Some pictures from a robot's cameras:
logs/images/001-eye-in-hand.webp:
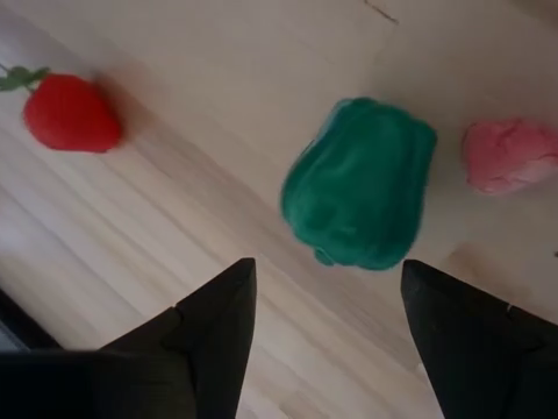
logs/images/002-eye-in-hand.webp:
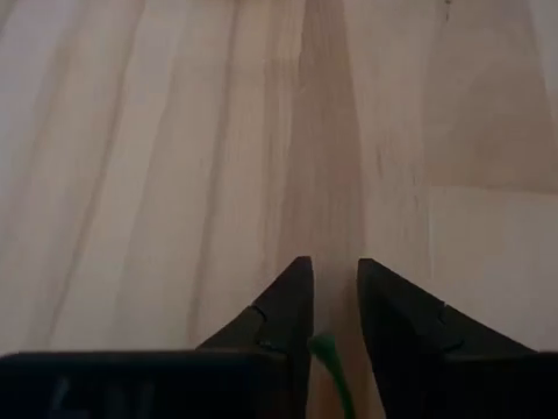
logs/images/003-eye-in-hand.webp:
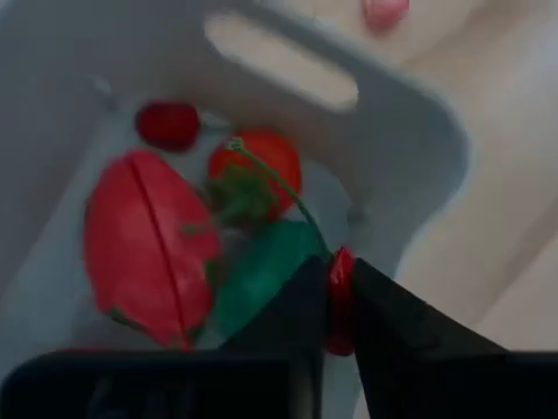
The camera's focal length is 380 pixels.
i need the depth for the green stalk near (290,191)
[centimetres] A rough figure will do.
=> 16
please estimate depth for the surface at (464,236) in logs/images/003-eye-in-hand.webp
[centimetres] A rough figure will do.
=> 21
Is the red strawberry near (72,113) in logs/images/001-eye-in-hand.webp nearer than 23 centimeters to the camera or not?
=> Yes.
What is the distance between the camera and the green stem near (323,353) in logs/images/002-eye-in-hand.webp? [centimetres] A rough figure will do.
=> 10
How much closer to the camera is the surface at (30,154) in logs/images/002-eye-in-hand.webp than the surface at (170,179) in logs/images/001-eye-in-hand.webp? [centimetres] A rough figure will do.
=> 7
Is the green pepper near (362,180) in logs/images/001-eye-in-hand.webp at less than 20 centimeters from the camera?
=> Yes.
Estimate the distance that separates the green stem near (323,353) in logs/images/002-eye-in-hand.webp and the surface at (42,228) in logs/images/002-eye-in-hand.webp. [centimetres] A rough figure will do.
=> 9
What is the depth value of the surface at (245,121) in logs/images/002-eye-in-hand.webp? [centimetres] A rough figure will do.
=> 13
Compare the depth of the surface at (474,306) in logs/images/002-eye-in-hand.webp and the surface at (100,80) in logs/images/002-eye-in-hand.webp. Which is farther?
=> surface at (100,80) in logs/images/002-eye-in-hand.webp
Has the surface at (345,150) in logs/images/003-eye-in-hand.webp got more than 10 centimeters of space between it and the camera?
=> Yes.
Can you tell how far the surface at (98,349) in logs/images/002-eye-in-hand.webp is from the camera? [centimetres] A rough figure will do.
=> 10
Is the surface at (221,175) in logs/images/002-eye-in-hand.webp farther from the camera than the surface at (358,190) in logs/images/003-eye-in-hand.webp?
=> No.
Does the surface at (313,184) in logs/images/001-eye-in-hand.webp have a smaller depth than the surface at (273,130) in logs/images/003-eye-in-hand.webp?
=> Yes.
